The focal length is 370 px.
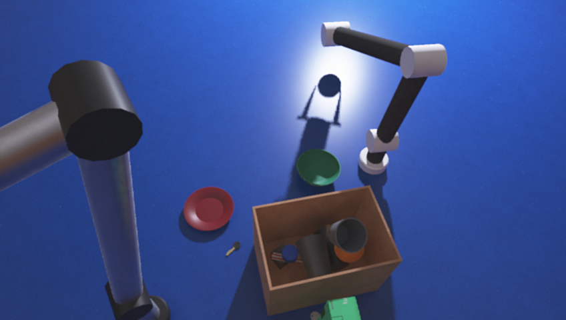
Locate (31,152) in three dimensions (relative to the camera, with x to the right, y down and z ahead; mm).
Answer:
(-252, -8, 366)

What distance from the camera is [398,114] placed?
981 mm

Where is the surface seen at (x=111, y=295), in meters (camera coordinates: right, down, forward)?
(-0.345, 0.272, 0.736)

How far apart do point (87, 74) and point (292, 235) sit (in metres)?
0.775

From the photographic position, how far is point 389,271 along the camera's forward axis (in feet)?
2.806

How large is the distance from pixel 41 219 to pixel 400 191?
3.562 feet

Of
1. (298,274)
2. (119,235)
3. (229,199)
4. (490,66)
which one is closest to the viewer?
(119,235)

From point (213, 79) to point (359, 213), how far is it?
0.799 meters

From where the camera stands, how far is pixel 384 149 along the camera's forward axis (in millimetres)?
1111

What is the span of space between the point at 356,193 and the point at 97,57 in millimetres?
1200

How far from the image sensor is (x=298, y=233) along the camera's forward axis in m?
1.049

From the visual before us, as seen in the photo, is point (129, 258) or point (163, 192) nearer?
point (129, 258)

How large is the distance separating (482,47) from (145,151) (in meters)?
1.506

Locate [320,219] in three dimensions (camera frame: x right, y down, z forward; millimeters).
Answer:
(104, 165, 1007)

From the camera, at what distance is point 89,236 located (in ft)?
3.399

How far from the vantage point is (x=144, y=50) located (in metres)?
1.520

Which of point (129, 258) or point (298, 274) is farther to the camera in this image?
point (298, 274)

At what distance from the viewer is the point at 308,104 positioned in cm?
138.4

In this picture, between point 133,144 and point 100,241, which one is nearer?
point 133,144

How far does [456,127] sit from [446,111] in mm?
82

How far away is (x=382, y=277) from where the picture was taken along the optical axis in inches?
34.91

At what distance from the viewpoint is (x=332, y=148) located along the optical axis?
1.265m

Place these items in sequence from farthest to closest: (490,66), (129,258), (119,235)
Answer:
(490,66) > (129,258) > (119,235)
